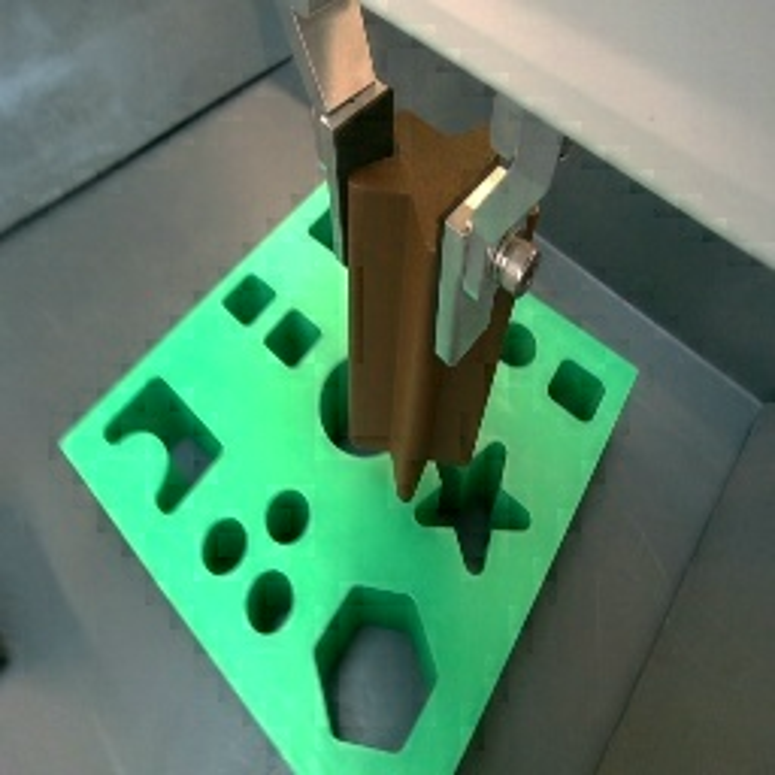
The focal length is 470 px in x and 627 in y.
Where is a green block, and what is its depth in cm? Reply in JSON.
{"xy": [225, 461], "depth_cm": 24.8}
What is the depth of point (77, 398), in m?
0.33
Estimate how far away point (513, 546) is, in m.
0.23
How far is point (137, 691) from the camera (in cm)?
24.4
